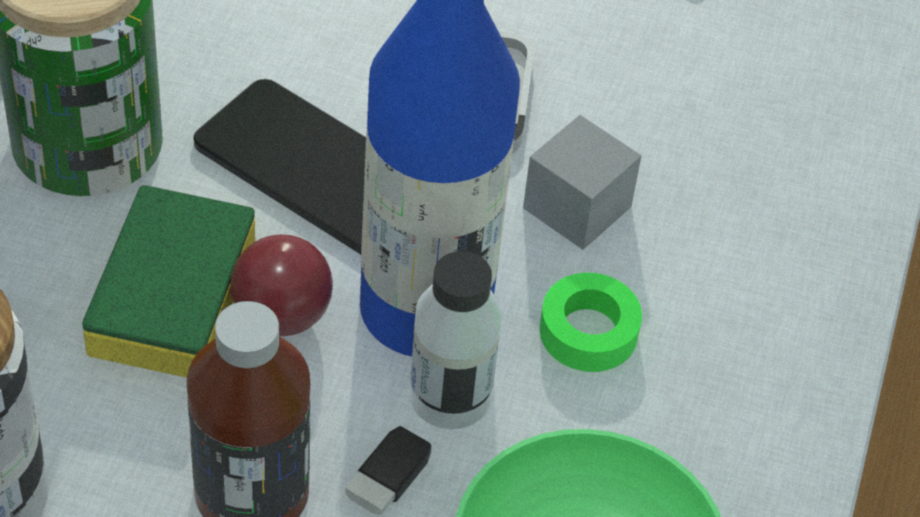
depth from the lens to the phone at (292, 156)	1229 millimeters
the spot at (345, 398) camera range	1132 millimeters
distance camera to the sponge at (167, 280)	1137 millimeters
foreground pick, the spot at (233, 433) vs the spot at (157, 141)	the spot at (233, 433)
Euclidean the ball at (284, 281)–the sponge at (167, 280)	71 millimeters
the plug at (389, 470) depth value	1089 millimeters
